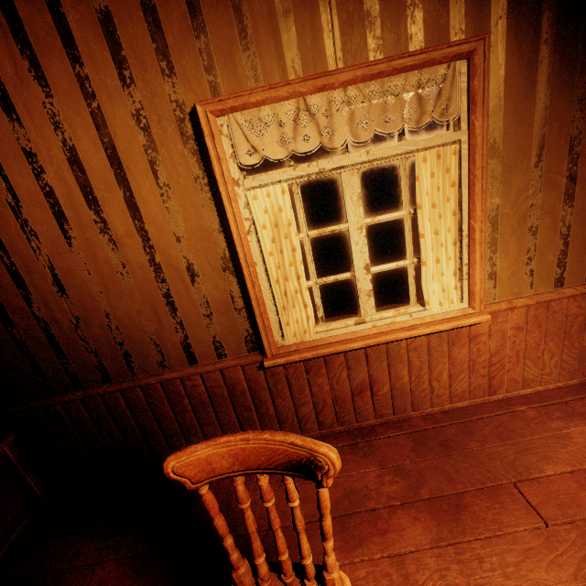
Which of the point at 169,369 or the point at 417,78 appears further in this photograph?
the point at 169,369

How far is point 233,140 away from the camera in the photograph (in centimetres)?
170

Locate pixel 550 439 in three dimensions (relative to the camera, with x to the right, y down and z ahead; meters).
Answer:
(1.76, 1.00, 2.00)

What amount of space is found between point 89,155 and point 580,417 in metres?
3.66

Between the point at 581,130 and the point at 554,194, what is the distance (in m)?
0.37

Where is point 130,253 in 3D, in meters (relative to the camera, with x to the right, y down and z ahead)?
(-1.04, -0.26, 1.88)

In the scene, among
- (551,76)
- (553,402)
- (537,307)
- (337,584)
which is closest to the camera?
(337,584)

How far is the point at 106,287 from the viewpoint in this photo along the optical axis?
76.9 inches

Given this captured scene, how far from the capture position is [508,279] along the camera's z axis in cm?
207

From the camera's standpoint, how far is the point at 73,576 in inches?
71.9

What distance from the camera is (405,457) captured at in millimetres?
2094

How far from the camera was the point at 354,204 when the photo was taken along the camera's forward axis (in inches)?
73.0

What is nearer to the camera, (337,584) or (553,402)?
(337,584)

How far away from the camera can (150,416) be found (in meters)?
2.28

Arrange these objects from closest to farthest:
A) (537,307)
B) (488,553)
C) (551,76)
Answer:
(488,553), (551,76), (537,307)

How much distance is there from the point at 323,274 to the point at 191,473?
8788mm

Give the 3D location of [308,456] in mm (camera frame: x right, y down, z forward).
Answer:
(47, 511, 916)

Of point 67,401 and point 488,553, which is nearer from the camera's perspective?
point 488,553

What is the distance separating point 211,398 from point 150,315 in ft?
2.55

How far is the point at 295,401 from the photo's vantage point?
2.30 metres

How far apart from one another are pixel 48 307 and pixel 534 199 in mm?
3282

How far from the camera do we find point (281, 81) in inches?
63.2

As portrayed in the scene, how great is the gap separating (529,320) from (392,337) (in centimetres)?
106
